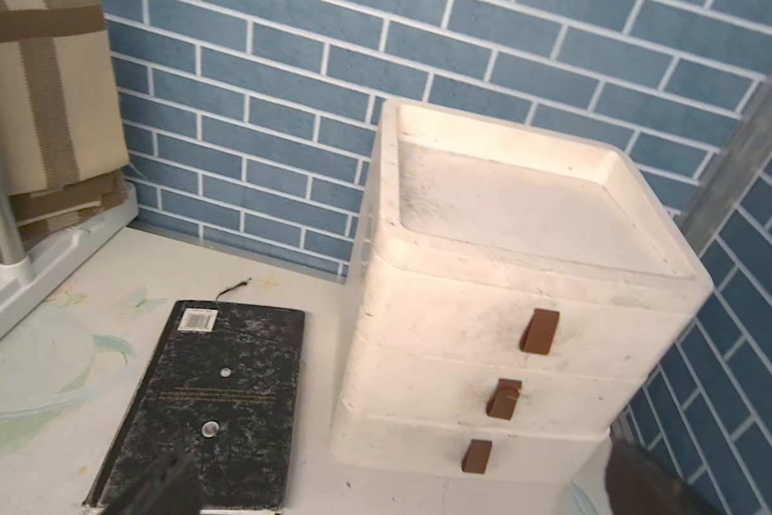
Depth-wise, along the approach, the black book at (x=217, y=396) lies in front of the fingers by 24.4 centimeters.
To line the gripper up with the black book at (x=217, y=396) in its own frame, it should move 17.5 centimeters left and 25.1 centimeters down.
